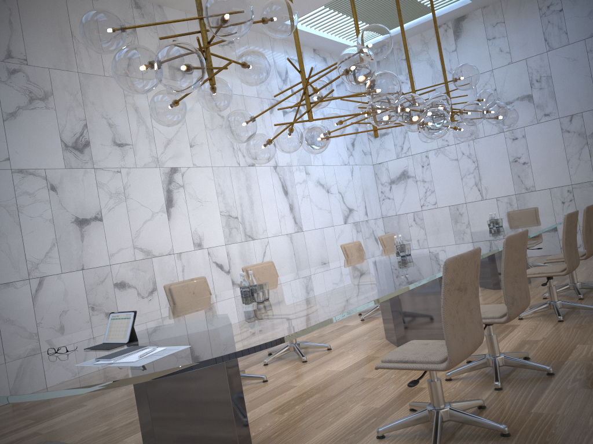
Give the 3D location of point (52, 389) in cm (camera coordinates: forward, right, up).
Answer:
(190, -90, -62)

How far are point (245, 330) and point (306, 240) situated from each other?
284 inches

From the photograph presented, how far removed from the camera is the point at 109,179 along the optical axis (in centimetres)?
668

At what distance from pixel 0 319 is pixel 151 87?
3.83 m

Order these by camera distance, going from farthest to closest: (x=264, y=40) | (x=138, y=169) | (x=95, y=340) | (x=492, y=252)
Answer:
1. (x=264, y=40)
2. (x=138, y=169)
3. (x=492, y=252)
4. (x=95, y=340)

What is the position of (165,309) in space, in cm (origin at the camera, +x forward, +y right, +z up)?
(401, -102, -69)

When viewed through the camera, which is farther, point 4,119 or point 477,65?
point 477,65

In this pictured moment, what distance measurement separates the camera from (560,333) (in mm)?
4425

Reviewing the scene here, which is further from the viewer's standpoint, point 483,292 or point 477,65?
point 477,65

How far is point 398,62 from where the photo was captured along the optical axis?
11.3 meters

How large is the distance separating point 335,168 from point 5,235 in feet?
21.8

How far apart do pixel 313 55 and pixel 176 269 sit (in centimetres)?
579

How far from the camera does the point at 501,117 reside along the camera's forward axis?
6.15m

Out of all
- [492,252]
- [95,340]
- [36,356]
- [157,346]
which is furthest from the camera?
[492,252]

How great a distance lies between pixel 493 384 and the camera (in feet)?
11.5

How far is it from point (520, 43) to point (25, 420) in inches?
390

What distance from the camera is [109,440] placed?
147 inches

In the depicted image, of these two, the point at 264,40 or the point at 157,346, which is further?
the point at 264,40

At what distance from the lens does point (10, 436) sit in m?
4.22

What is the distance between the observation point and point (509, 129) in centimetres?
1001

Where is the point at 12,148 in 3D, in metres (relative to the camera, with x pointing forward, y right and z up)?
(5.80, -3.21, 0.83)

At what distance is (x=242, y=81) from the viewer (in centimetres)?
403

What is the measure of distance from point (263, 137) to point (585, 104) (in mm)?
7266
